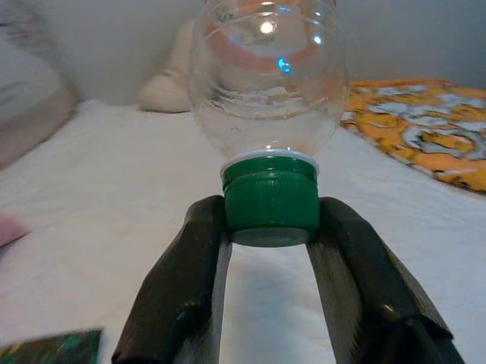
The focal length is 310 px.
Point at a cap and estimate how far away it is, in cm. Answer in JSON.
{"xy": [272, 200], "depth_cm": 8.0}
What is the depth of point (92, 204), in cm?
47.4
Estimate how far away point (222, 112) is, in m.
0.109
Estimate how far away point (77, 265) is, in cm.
35.3
